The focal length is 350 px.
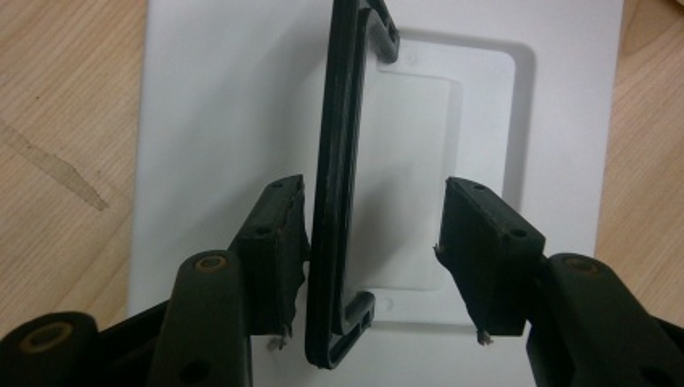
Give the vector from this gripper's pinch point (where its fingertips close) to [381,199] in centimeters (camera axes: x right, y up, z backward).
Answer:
(0.6, 0.5, -2.8)

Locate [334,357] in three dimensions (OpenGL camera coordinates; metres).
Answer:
(-0.002, -0.045, -0.096)

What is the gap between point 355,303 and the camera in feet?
0.39

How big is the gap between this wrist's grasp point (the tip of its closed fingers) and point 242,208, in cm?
5.1

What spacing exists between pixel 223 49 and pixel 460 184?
106mm

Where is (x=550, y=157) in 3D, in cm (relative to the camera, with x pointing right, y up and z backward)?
(8.6, 1.5, -14.4)

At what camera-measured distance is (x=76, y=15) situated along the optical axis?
0.478 feet

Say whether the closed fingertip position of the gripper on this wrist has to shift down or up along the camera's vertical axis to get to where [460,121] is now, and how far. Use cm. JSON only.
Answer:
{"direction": "up", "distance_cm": 3.7}

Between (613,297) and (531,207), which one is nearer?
(613,297)

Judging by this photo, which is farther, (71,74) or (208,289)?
(71,74)

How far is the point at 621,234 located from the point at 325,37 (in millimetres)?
162

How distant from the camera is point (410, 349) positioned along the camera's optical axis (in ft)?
0.46

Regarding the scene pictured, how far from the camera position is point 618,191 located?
0.16 meters

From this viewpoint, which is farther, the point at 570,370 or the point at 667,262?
the point at 667,262

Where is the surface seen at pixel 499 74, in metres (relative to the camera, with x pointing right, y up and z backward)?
(0.065, 0.049, -0.144)

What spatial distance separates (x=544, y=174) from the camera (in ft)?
0.47

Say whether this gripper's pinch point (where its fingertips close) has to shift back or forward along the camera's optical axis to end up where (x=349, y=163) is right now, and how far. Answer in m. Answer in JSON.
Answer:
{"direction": "back", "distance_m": 0.036}

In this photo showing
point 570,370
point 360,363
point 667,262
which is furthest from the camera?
point 667,262

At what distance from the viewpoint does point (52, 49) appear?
0.15 metres

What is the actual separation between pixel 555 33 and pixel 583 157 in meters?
0.05

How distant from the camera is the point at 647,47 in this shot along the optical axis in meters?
0.16

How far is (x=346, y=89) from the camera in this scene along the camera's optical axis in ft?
0.27

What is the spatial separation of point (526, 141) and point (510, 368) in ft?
0.30

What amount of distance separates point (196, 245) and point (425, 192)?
9.2 centimetres

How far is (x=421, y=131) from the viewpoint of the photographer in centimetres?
14.2

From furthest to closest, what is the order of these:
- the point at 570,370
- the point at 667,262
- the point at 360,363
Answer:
1. the point at 667,262
2. the point at 360,363
3. the point at 570,370

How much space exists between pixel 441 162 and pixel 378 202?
3.1cm
